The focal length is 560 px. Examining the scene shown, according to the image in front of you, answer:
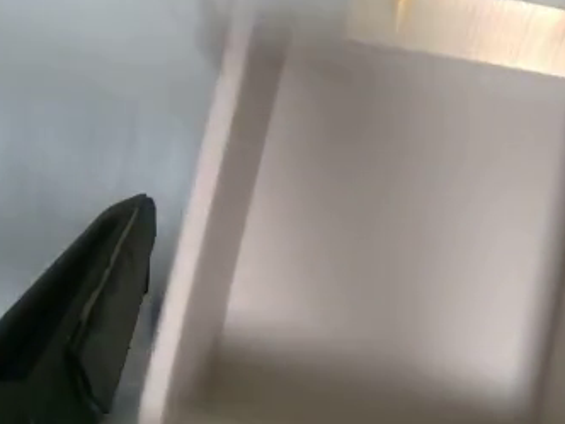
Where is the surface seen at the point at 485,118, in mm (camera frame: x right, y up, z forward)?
(206, 95, 553)

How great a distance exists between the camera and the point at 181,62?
1.619ft

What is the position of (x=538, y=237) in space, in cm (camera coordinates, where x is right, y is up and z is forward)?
(25.6, -2.6, 53.8)

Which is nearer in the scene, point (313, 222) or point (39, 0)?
point (39, 0)

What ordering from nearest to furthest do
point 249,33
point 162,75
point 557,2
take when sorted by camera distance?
point 557,2
point 249,33
point 162,75

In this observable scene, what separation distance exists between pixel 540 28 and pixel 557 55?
1.8cm

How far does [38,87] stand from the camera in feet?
2.318

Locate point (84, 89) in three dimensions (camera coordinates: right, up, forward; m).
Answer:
(-0.229, 0.142, 0.672)

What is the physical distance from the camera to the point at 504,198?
54.5 centimetres

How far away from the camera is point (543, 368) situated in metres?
0.526

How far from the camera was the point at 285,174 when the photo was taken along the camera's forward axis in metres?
0.576

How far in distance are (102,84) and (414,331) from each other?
16.85 inches

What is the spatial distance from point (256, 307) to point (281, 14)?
11.96 inches

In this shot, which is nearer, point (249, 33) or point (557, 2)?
point (557, 2)

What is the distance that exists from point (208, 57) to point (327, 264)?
0.230 meters

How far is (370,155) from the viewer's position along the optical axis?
1.862ft

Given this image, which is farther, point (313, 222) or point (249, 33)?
point (313, 222)

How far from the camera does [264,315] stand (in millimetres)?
564

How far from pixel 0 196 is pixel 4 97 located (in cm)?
20.1

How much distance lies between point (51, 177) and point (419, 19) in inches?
29.79

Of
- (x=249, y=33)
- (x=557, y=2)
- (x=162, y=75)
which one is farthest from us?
(x=162, y=75)

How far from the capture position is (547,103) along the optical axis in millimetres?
543

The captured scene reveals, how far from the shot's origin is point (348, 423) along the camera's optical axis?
1.775ft
